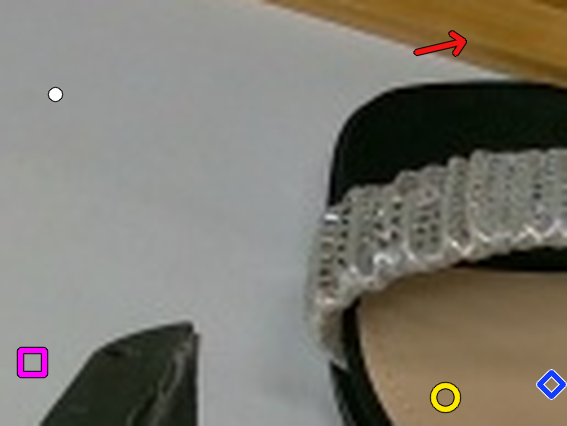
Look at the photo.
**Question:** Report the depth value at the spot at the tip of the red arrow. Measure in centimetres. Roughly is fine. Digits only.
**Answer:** 27

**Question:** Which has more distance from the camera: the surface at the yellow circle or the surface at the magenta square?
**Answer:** surface at the magenta square

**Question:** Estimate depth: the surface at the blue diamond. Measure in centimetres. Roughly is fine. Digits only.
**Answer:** 19

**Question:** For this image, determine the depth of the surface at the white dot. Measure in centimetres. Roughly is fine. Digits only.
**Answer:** 29

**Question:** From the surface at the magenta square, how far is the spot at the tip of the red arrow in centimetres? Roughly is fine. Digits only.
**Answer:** 14

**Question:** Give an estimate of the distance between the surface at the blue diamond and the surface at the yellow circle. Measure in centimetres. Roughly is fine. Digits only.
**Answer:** 2

